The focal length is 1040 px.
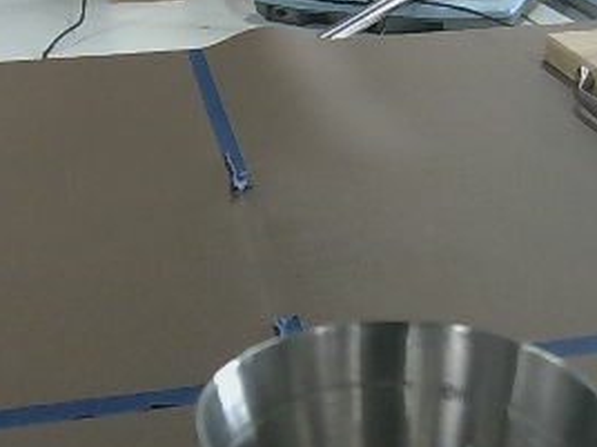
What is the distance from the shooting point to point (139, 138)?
21.24 inches

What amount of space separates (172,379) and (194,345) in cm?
2.1

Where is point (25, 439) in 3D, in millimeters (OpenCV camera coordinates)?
(-82, 65, 314)

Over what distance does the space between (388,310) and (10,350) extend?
13.4 centimetres

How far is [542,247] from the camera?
0.419m

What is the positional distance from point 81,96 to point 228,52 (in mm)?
111

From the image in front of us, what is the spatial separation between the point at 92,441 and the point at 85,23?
3.066 ft

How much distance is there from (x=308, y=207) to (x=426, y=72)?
0.693 feet

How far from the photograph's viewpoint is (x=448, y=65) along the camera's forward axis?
0.644 m

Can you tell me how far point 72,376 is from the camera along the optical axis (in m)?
0.343

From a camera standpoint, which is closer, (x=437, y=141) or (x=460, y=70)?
(x=437, y=141)

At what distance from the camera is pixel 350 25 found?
3.233ft

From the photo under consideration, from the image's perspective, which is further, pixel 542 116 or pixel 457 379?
pixel 542 116

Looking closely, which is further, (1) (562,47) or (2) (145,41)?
(2) (145,41)

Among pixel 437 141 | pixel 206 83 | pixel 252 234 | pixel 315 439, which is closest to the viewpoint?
pixel 315 439

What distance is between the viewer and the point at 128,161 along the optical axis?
51.4 cm

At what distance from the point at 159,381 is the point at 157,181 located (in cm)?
16.9

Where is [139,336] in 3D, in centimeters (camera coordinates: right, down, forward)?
(-5.6, 4.0, 36.5)

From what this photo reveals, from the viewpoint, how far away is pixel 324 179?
488 millimetres

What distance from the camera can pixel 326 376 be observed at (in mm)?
195

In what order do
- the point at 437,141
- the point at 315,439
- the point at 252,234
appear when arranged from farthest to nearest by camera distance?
the point at 437,141 > the point at 252,234 > the point at 315,439

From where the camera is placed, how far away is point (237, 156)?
512mm

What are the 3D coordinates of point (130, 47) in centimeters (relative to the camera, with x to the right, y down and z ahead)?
(-17.5, -18.4, 108.2)
